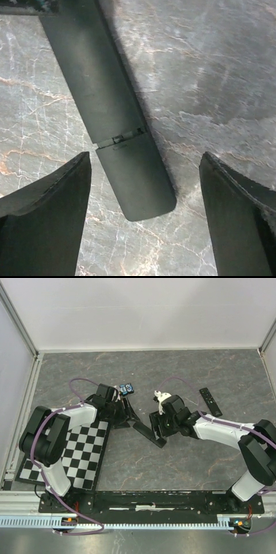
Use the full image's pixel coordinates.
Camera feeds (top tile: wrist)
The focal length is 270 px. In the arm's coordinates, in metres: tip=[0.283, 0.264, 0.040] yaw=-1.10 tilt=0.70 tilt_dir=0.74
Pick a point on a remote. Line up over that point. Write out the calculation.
Remote: at (138, 182)
Going straight down, the gripper lands at: (153, 145)
Offset right in the picture ≈ -0.010 m
Offset up in the picture ≈ -0.024 m
Picture right, in the arm's axes = (cos(yaw), sin(yaw)) = (cos(-1.10), sin(-1.10)) = (0.454, -0.891)
Picture up, in the arm's axes = (-sin(yaw), cos(yaw)) = (0.891, 0.454)
Move = offset right × picture right + offset up × picture up = -0.010 × (0.454, -0.891) + (-0.024) × (0.891, 0.454) = (-0.026, -0.002) m
Target = tip + move = (0.283, 0.264) + (-0.026, -0.002) = (0.257, 0.262) m
Distance to move = √((-0.026)² + (-0.002)²) = 0.026 m
Already lined up (within 0.02 m)? 0.026 ≥ 0.02, so no
